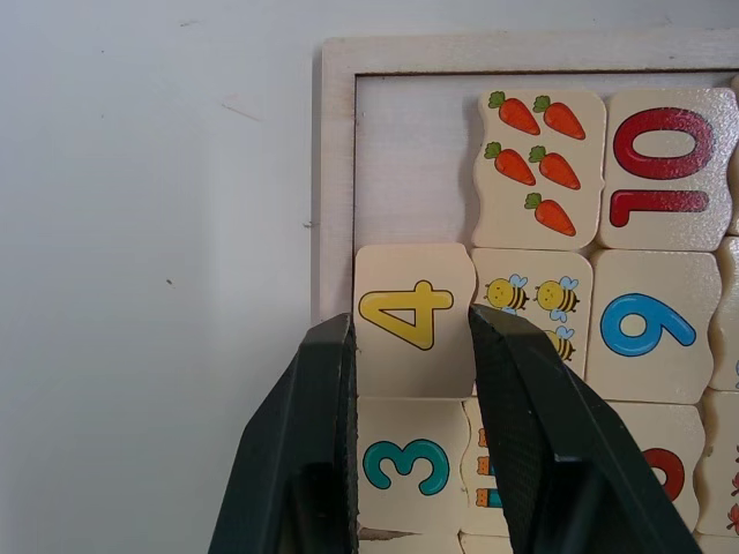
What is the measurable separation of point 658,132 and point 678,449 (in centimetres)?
7.4

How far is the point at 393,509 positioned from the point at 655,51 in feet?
0.412

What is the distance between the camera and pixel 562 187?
102 mm

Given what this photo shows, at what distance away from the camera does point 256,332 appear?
0.388 ft

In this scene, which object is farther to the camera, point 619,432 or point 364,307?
point 364,307

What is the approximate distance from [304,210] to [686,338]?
95mm

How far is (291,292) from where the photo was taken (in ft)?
0.380

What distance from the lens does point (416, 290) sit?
109mm

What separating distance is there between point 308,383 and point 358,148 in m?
0.062

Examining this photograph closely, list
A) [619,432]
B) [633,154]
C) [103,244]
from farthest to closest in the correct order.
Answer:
[103,244] > [633,154] > [619,432]

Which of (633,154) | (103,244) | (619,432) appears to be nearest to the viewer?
(619,432)

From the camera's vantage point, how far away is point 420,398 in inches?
4.37

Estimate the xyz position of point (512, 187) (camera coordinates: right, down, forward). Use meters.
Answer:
(0.033, -0.021, 0.104)

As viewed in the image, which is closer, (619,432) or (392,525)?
(619,432)

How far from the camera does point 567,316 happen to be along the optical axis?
10.5 centimetres

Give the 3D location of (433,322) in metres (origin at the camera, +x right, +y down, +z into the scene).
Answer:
(0.016, 0.011, 0.108)

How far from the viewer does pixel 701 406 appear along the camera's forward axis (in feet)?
0.340

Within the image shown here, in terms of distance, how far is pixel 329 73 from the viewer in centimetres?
10.8

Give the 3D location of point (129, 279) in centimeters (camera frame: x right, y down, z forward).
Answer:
(-6.4, 0.1, 12.1)

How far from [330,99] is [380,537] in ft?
0.369

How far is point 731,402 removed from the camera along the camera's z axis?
0.338 ft
